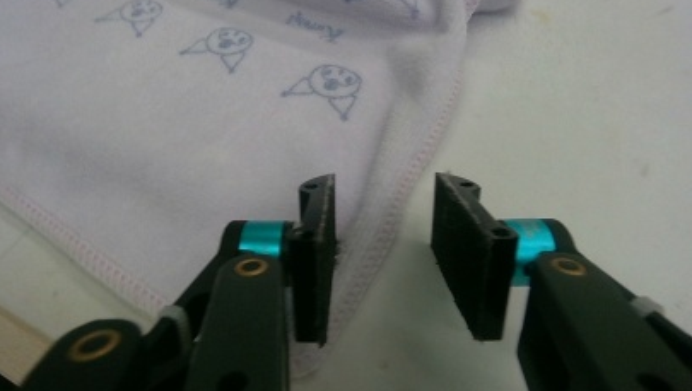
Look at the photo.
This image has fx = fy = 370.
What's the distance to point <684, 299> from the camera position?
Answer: Close to 0.102 m.
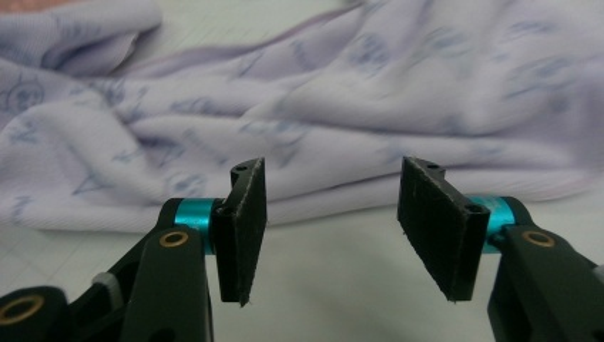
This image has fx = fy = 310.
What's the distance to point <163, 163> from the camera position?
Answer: Close to 0.149 m.
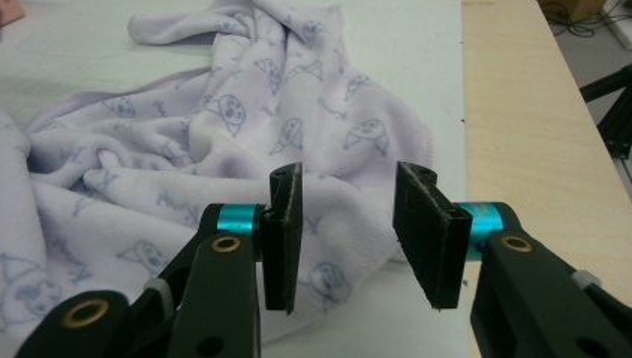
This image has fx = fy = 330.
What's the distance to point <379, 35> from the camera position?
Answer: Close to 0.331 m.
